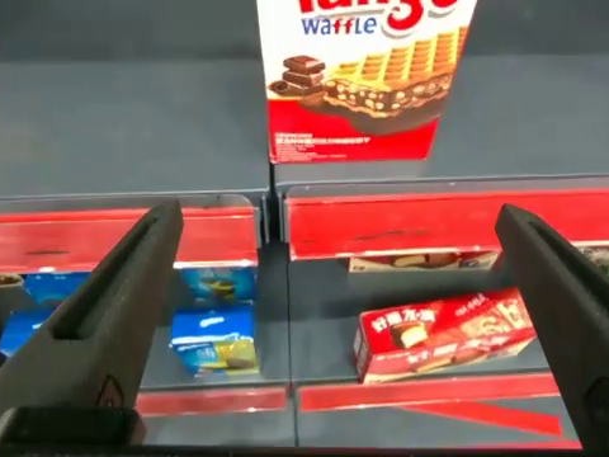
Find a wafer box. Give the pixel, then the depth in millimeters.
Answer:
[359, 76], 197 millimeters

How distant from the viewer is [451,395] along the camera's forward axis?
21.27 inches

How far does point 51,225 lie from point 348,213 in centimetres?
16.6

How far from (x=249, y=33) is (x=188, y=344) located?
0.318 metres

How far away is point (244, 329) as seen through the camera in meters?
0.453

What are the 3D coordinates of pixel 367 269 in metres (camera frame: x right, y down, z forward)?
(0.093, 0.062, 0.615)

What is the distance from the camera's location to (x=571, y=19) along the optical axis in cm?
33.6

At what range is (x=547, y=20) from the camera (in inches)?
13.19

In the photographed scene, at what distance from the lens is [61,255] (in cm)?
24.1

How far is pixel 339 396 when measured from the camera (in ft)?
1.752

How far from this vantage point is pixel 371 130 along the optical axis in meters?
0.224

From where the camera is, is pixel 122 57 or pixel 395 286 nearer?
pixel 122 57

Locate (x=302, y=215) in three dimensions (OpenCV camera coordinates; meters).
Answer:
(-0.001, -0.007, 0.236)

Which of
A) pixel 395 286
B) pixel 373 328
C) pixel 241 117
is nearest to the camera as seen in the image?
pixel 241 117

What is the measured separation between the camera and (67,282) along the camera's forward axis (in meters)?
0.501

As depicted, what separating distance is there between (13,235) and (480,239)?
0.269m

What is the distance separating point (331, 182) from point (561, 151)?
0.473ft

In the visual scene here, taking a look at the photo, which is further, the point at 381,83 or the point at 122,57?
the point at 122,57
